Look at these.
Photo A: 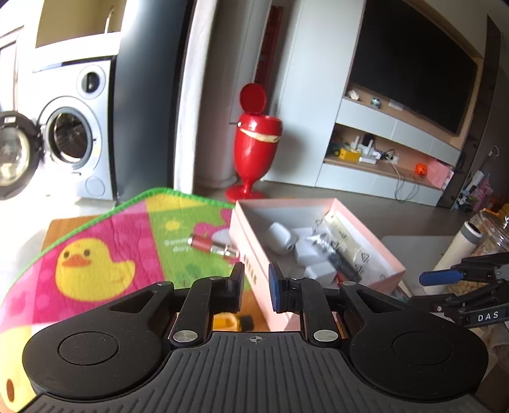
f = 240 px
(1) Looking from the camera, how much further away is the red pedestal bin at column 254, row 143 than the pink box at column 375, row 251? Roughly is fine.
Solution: ~34 inches.
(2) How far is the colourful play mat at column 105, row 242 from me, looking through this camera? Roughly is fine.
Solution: ~12 inches.
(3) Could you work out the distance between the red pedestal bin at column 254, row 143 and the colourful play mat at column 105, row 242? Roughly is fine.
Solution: ~39 inches.
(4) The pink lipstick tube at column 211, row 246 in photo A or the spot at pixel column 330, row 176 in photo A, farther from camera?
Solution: The spot at pixel column 330, row 176 in photo A.
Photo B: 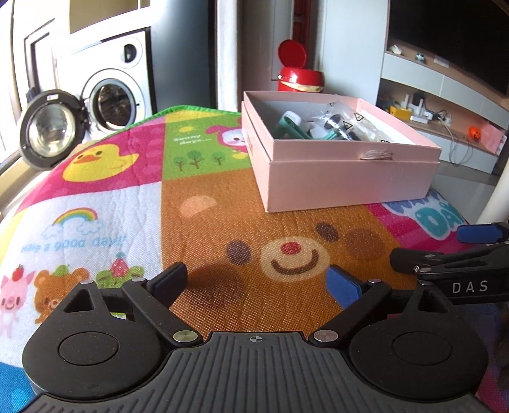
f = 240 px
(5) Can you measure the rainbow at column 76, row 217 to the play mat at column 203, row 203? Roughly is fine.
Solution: ~5 inches.
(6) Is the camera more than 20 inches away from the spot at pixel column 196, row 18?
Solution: Yes.
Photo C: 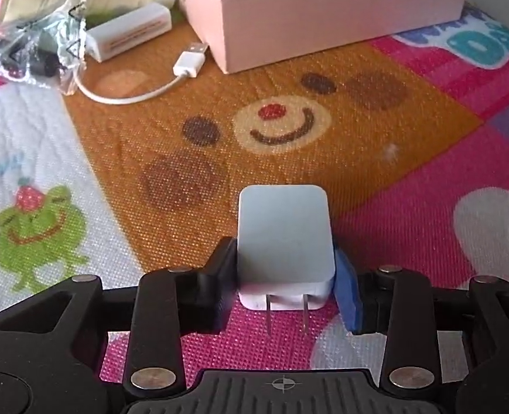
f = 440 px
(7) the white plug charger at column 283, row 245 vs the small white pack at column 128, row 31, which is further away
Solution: The small white pack.
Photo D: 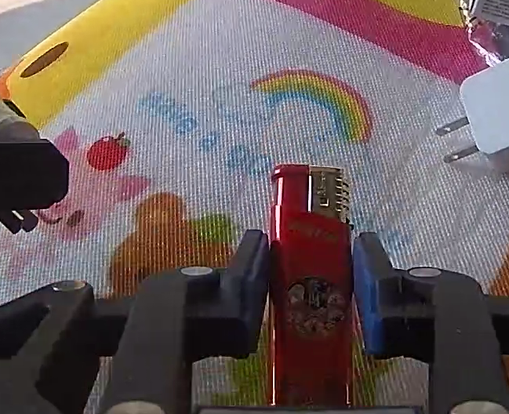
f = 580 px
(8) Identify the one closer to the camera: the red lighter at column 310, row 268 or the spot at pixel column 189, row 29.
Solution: The red lighter at column 310, row 268.
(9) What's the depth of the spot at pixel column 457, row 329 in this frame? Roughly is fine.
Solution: ~3 inches.
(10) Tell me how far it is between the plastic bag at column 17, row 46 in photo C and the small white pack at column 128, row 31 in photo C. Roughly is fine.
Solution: ~3 inches.
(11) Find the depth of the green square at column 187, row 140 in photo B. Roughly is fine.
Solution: ~13 inches.
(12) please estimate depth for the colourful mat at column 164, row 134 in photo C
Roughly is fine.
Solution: ~9 inches.
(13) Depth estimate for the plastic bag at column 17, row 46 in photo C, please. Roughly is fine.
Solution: ~9 inches.
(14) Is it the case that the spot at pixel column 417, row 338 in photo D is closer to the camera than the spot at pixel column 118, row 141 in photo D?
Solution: Yes.
